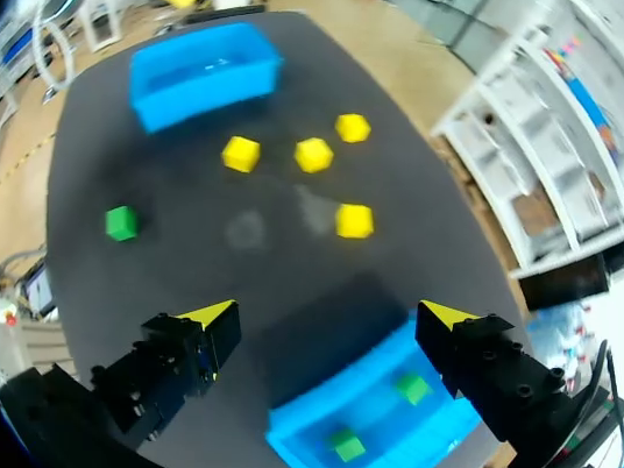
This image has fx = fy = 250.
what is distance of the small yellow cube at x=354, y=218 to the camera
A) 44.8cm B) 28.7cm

B

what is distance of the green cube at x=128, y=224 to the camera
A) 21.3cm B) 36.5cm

A

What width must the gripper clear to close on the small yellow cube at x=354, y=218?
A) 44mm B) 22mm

A

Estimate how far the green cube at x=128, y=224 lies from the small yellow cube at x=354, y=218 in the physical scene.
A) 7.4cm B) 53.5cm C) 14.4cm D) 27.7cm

D

